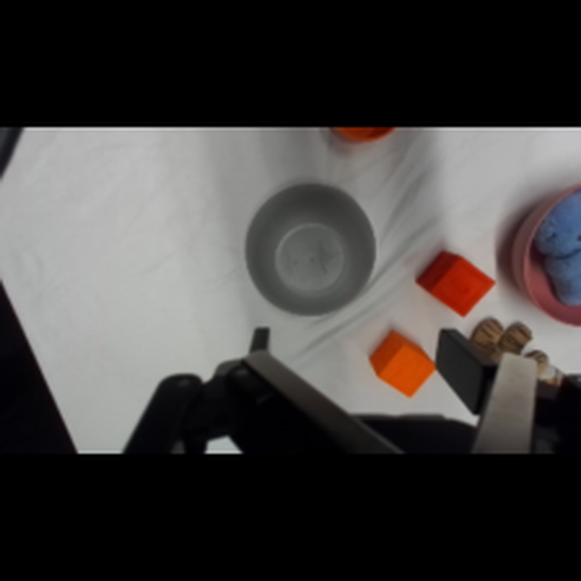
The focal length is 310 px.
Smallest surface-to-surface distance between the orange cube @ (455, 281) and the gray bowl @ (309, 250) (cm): 7.0 centimeters
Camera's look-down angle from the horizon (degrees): 77°
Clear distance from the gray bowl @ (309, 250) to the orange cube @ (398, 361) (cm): 8.4 centimeters
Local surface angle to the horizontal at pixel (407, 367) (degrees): 3°
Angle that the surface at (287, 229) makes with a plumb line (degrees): 67°
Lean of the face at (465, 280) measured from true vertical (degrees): 88°
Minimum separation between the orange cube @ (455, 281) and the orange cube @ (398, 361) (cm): 6.1 centimeters
